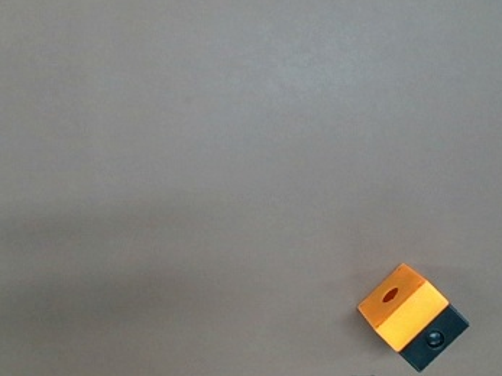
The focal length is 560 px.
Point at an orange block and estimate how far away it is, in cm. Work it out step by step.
Position in the image: (404, 304)
Edges: (376, 331), (428, 280)
Apparent size = sqrt((428 - 376)^2 + (331 - 280)^2) = 73 px
Actual size ≈ 7.1 cm
Distance from the camera = focal length * actual size / apparent size = 560 * 7.1 / 73 = 54.5 cm
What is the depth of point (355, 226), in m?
0.613
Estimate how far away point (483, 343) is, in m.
0.631
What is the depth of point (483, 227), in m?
0.615
